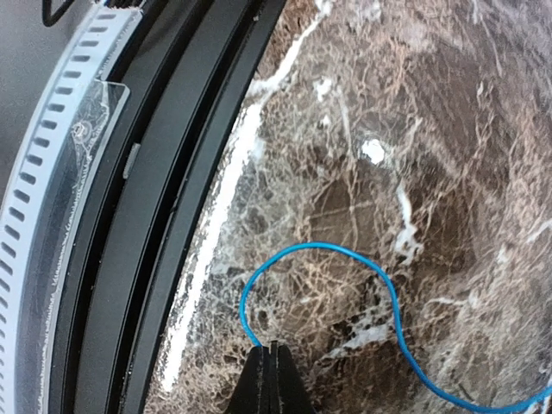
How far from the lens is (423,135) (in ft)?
0.384

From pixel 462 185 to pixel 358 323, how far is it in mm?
76

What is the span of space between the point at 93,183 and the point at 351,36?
145 millimetres

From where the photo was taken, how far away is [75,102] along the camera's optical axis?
131 mm

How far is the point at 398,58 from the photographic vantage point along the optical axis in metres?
0.123

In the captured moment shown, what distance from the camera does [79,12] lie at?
14.4 centimetres

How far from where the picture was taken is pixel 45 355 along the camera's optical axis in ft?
0.376

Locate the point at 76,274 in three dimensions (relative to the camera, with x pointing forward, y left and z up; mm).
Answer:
(120, 93, -32)

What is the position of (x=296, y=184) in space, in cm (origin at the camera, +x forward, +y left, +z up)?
(11.9, -1.1, 1.0)

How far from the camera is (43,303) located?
11.8cm

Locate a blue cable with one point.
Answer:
(345, 250)

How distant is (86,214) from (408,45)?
180 millimetres

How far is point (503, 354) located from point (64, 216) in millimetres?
227

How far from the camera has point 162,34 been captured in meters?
0.135

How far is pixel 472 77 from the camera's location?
0.119 m
